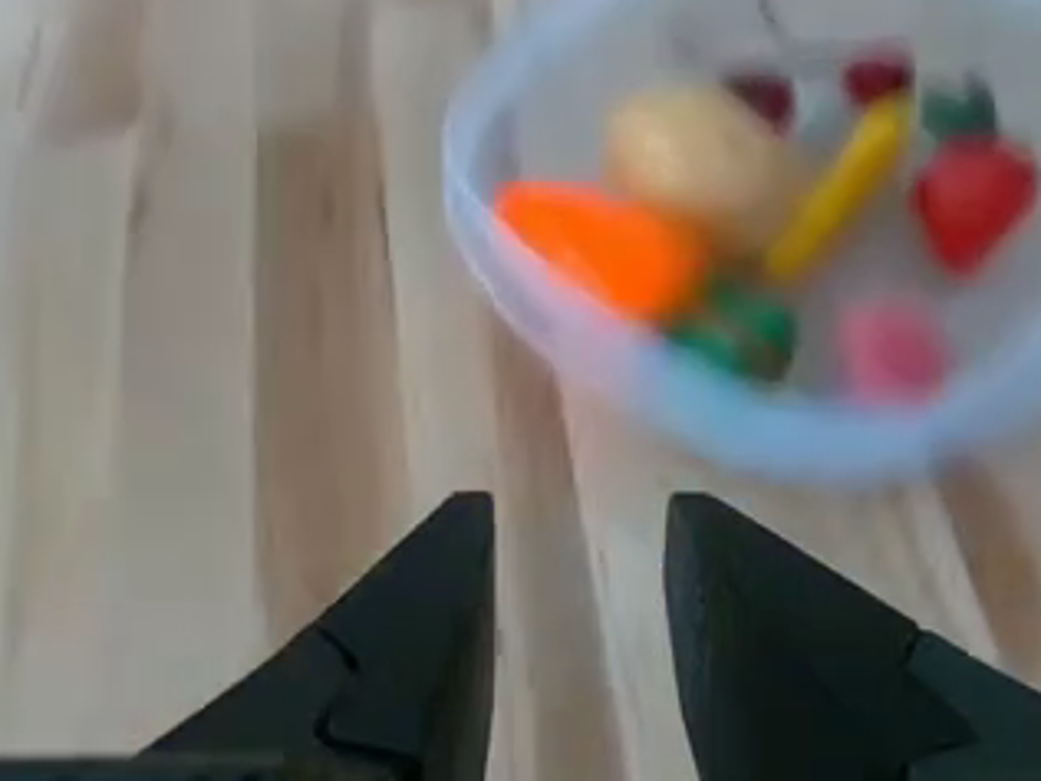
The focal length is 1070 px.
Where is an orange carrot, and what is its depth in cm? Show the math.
Pixel: (601, 248)
Edge pixels: (494, 198), (701, 293)
Size in the image = sqrt((701 - 494)^2 + (293 - 198)^2) = 228 px
True size: about 6.2 cm
Distance = focal length * true size / size in the image = 1070 * 6.2 / 228 = 29.1 cm
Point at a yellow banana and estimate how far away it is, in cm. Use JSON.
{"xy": [841, 176], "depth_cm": 29.9}
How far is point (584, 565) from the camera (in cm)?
27.2
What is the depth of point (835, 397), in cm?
28.4
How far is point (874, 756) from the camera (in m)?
0.062
